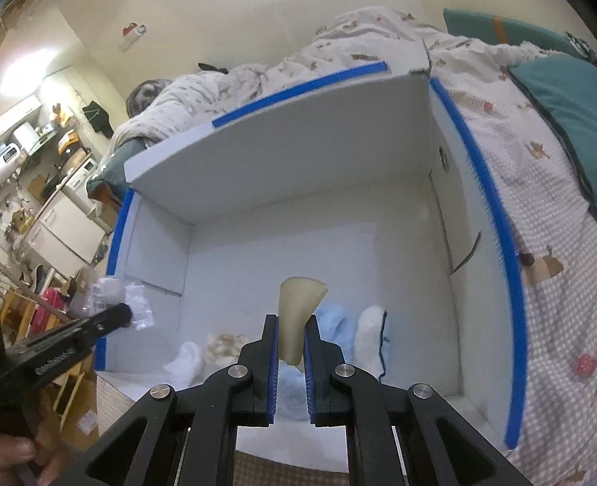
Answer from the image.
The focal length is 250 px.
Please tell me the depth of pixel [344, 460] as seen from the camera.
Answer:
About 0.083 m from the camera.
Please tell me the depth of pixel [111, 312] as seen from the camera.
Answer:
About 0.156 m from the camera.
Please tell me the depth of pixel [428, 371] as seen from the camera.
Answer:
About 0.167 m from the camera.
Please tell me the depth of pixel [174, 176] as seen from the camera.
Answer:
About 0.247 m from the camera.
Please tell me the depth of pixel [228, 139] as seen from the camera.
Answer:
About 0.206 m from the camera.
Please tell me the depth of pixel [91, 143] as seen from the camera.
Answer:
About 2.092 m from the camera.
